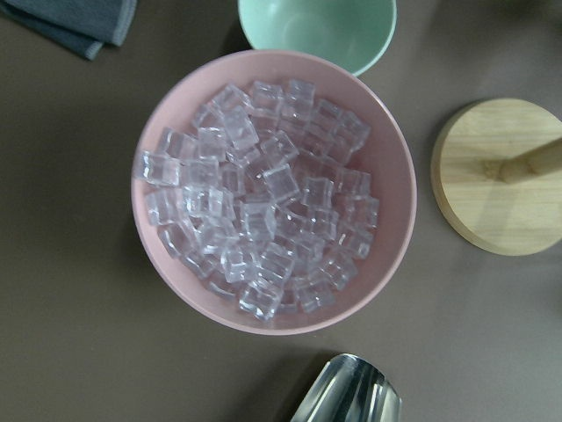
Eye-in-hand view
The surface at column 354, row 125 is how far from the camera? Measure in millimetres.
319mm
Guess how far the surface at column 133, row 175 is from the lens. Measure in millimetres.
282mm
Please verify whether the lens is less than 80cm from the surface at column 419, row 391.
Yep
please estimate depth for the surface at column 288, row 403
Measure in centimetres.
36.0cm
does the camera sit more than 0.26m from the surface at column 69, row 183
Yep
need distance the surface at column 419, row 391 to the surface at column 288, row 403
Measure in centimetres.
12.2cm
